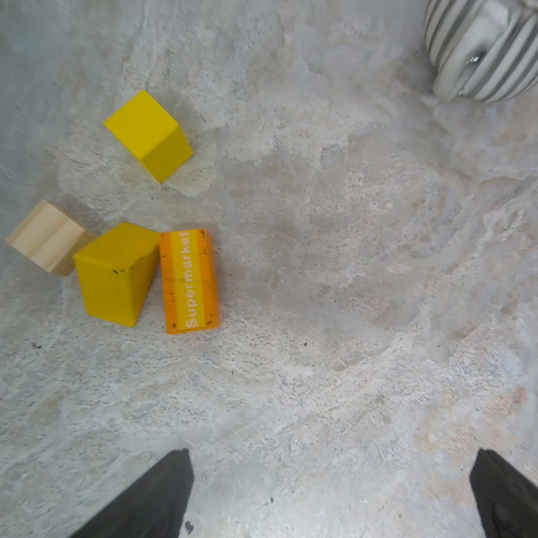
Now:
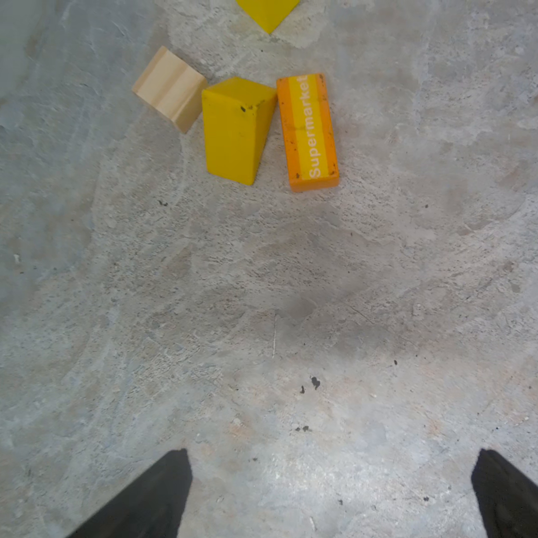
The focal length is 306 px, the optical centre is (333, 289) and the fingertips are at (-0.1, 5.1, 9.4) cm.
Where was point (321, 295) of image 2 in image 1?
[199, 435]
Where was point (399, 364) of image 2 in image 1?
[275, 501]
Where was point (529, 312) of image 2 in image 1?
[399, 442]
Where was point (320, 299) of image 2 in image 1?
[198, 439]
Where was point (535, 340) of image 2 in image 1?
[405, 469]
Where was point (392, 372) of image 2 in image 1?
[268, 510]
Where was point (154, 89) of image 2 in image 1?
[29, 243]
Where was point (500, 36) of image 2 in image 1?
[372, 193]
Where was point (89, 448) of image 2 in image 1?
out of view
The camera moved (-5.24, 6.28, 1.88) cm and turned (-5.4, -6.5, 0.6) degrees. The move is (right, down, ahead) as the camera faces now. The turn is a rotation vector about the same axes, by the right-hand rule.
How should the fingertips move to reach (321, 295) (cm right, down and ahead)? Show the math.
Same point in image 1: (199, 435)
Lens distortion: small, but non-square pixels can throw off triangulation
Estimated depth ≈ 18.4 cm
Right of the camera = (x - centre x) × depth / focal length = (321 - 333) × 18.4 / 306 = -0.7 cm
Down from the camera = (y - centre y) × depth / focal length = (295 - 289) × 18.4 / 306 = 0.4 cm
Offset = (right, down, depth) - fingertips = (-0.7, 0.4, 18.4) - (-0.1, 5.1, 9.4) = (-0.6, -4.7, 9.0) cm
Between the fingers? no
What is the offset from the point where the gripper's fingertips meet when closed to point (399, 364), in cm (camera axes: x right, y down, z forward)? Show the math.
Same point in image 1: (275, 501)
Lens distortion: small, but non-square pixels can throw off triangulation
Estimated depth ≈ 18.4 cm
Right of the camera ≈ 4.0 cm
Down from the camera ≈ 4.2 cm
Offset = (right, down, depth) - fingertips = (4.0, 4.2, 18.4) - (-0.1, 5.1, 9.4) = (4.1, -0.9, 9.0) cm
Between the fingers? no
